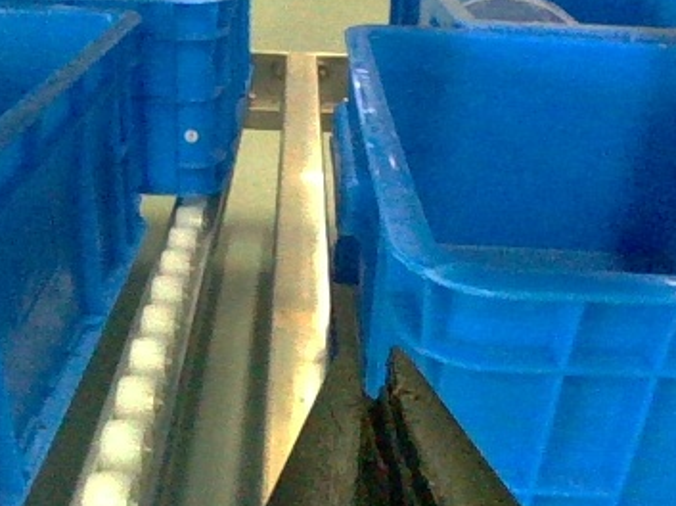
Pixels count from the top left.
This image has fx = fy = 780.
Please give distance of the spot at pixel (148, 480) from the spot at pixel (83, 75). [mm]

Approximately 207 millimetres

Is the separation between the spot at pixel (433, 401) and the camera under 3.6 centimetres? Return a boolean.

False

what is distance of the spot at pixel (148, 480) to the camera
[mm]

Approximately 384 millimetres

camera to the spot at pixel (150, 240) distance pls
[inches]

Approximately 25.5 inches

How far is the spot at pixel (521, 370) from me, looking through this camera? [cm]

Approximately 22.4 centimetres

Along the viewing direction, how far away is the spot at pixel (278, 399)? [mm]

Approximately 414 millimetres

